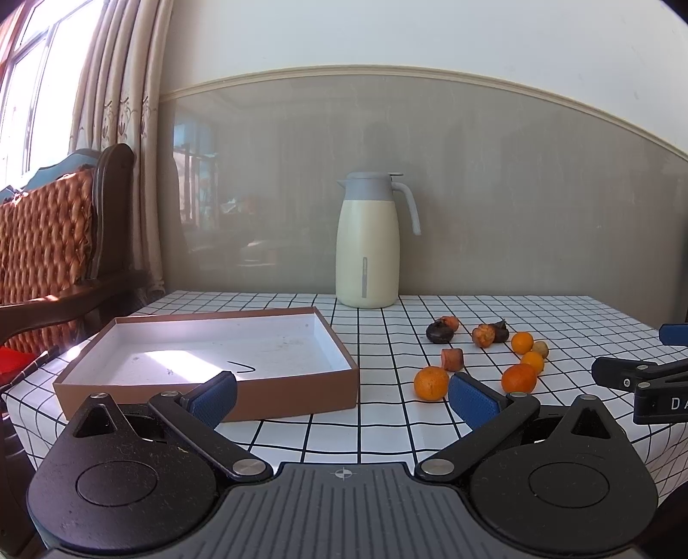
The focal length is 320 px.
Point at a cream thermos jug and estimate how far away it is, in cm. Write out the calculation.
Location: (366, 274)
Endpoints: (376, 307), (380, 172)
Apparent size = √((380 − 376)² + (307 − 172)²) = 135 px
Real size ≈ 27.0 cm
Depth = focal length × real size / apparent size = 320 × 27.0 / 135 = 64.0 cm
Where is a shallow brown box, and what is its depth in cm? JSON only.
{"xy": [290, 365], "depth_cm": 40.9}
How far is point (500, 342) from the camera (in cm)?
47.5
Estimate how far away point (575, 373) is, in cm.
35.5
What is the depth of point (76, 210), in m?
0.570
